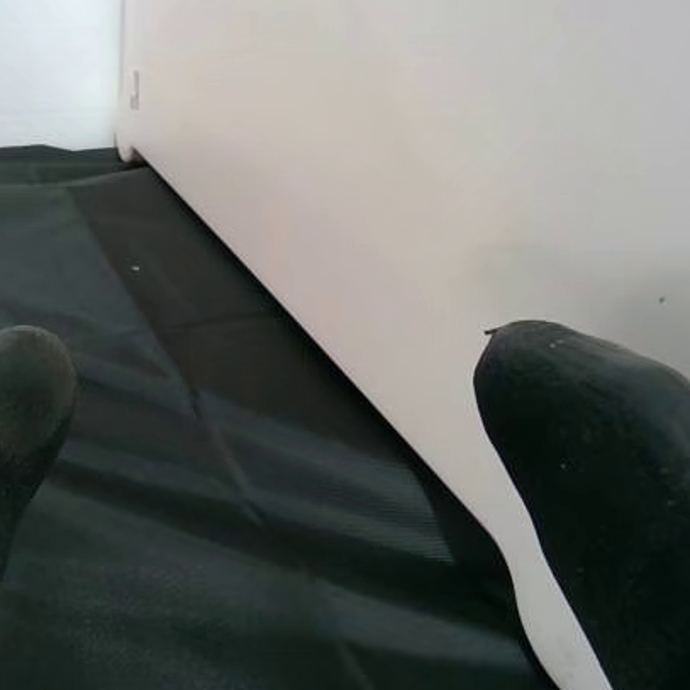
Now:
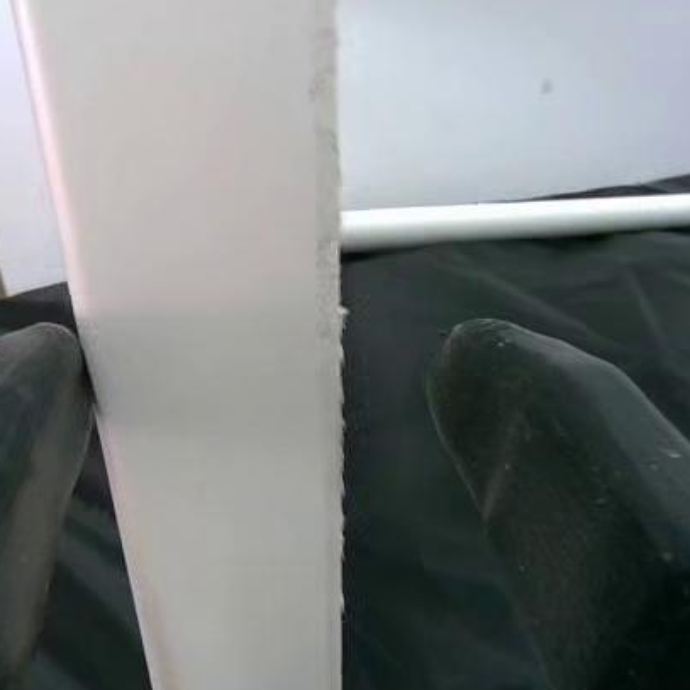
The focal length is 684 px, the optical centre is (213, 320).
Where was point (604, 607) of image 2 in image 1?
on the gripper
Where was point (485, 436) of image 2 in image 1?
on the gripper
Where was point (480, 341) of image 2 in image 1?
on the gripper
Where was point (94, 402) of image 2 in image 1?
on the gripper
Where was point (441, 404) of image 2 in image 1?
on the gripper
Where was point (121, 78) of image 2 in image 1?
out of view
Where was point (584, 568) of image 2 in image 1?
on the gripper
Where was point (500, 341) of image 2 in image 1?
on the gripper
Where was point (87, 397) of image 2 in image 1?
on the gripper
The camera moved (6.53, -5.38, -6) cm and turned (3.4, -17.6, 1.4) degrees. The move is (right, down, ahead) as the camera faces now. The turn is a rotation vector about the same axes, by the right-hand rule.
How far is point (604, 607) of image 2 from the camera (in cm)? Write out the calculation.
In image 1: it moves with the camera, so can't triangulate
Depth by eye ≈ 6.2 cm
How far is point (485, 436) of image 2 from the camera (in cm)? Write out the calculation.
In image 1: it moves with the camera, so can't triangulate
Depth by eye ≈ 8.4 cm
